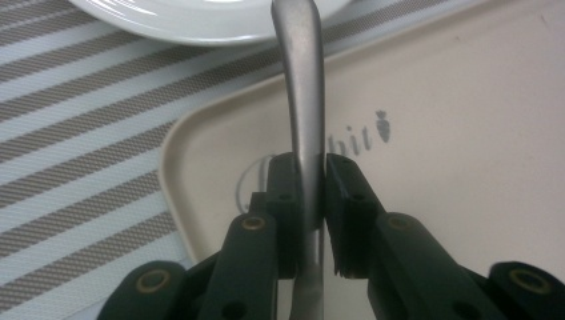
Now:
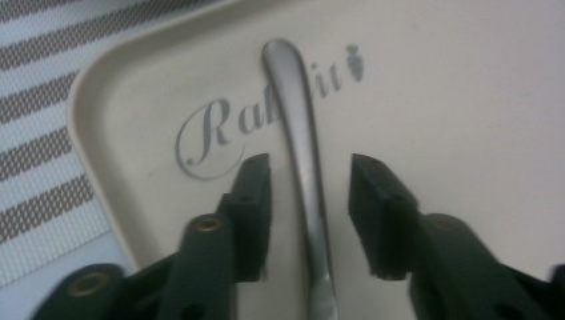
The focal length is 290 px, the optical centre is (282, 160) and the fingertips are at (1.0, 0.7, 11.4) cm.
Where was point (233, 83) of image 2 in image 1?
[280, 141]
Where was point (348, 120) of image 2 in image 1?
[376, 175]
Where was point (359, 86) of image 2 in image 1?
[386, 145]
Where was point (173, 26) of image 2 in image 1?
[235, 97]
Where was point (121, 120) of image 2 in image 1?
[197, 168]
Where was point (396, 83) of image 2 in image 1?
[418, 144]
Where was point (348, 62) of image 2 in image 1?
[377, 125]
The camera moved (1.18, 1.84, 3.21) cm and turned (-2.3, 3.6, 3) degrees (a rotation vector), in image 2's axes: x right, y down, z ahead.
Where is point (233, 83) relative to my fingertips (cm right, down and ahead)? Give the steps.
In image 1: (280, 141)
Lens distortion: small
Without the rotation = (280, 141) rotated by (2.3, -3.6, -3) degrees = (260, 130)
Shift in y = 130 − 83 = 47 px
Pixels from centre = 130 − 160 = -30 px
Depth = (focal length × move down − pixels from centre × move ahead) / shift = (290 × 1.84 − (-30) × 3.21) / 47 = (533.6 − (-96.3)) / 47 = 629.9 / 47 = 13.4 cm
Right of the camera = (x − centre x) × depth / focal length = (233 − 282) × 13.4 / 290 = -2.3 cm
Down from the camera = (y − centre y) × depth / focal length = (83 − 160) × 13.4 / 290 = -3.6 cm
From the fingertips = (right, down, depth) − fingertips = (-2.3, -3.6, 13.4) − (1.0, 0.7, 11.4) = (-3.3, -4.3, 2.0) cm
Would closing now pinch that exact spot? no
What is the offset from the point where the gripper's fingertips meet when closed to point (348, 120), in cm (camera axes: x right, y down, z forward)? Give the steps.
In image 1: (376, 175)
Lens distortion: small
Without the rotation = (376, 175) rotated by (2.3, -3.6, -3) degrees = (357, 159)
Shift in y = 159 − 120 = 39 px
Pixels from centre = 159 − 160 = -1 px
Depth = (focal length × move down − pixels from centre × move ahead) / shift = (290 × 1.84 − (-1) × 3.21) / 39 = (533.6 − (-3.21)) / 39 = 536.81 / 39 = 13.8 cm
Right of the camera = (x − centre x) × depth / focal length = (348 − 282) × 13.8 / 290 = 3.1 cm
Down from the camera = (y − centre y) × depth / focal length = (120 − 160) × 13.8 / 290 = -1.9 cm
From the fingertips = (right, down, depth) − fingertips = (3.1, -1.9, 13.8) − (1.0, 0.7, 11.4) = (2.1, -2.6, 2.4) cm
Would closing now pinch that exact spot? no
